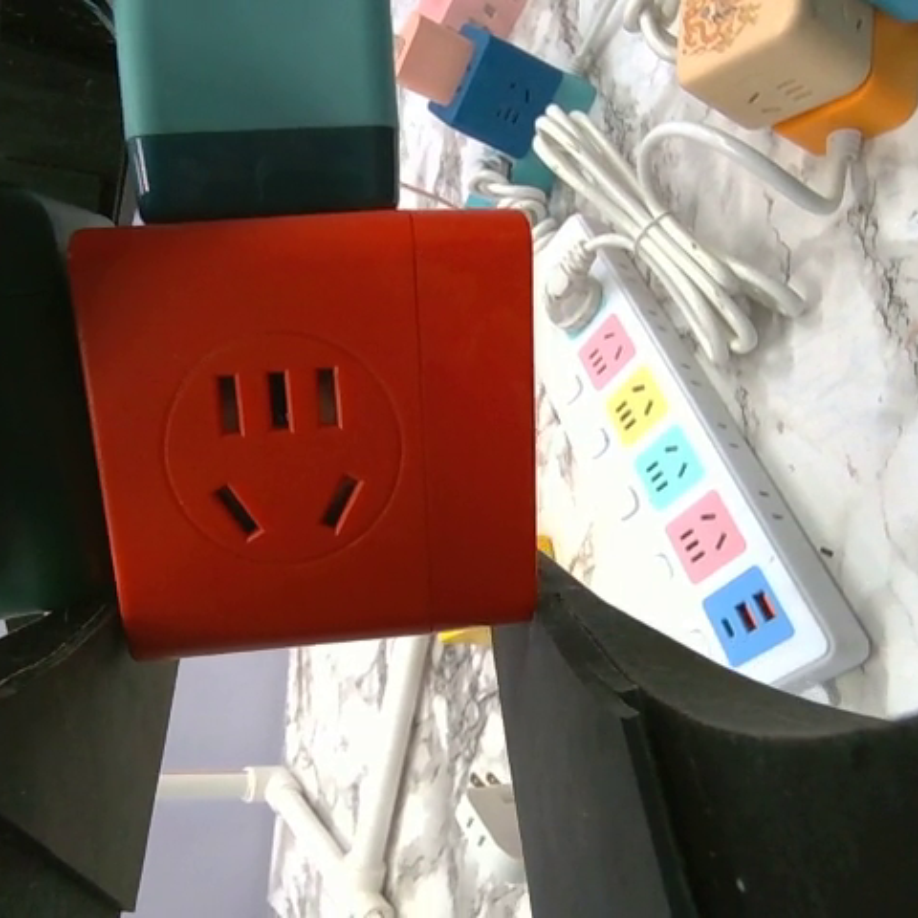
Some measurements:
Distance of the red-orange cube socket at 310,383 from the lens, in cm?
About 9.7 centimetres.
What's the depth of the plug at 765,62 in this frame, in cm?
Roughly 30.1 centimetres.
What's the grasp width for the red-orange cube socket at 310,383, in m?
The red-orange cube socket at 310,383: about 0.057 metres.
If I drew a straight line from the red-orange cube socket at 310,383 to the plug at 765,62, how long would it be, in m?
Looks like 0.304 metres.
